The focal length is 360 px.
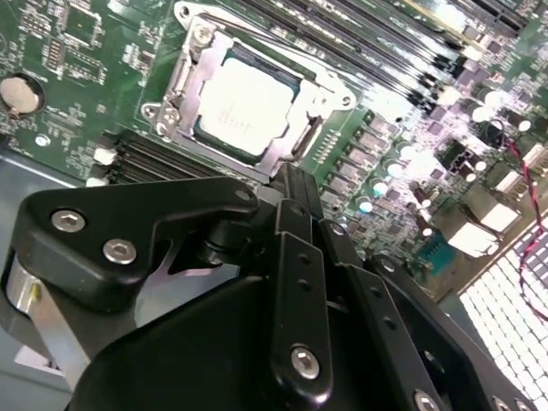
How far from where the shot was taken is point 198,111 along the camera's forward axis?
0.196m

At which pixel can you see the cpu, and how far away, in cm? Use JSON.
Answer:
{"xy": [248, 108], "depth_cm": 19.4}

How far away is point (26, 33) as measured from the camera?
0.601 feet

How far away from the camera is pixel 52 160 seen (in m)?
0.220

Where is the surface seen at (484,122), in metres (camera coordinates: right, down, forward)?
(0.118, -0.047, 0.204)

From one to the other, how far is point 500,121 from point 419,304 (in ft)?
0.426

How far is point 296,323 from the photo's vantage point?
0.231 feet

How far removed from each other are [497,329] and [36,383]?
0.215 m

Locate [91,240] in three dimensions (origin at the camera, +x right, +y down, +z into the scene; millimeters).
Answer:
(-36, 7, 70)

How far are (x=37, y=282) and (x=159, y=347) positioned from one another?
30mm

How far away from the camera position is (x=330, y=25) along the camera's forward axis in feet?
0.584

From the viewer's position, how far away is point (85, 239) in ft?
0.227

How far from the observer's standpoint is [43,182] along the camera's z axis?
214 mm

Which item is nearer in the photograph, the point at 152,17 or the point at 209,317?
the point at 209,317

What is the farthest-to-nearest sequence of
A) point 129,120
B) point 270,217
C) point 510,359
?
point 129,120 → point 510,359 → point 270,217

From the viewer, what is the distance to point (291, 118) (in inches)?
7.79

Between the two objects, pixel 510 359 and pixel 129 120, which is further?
pixel 129 120

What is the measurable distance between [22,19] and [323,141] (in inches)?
6.67
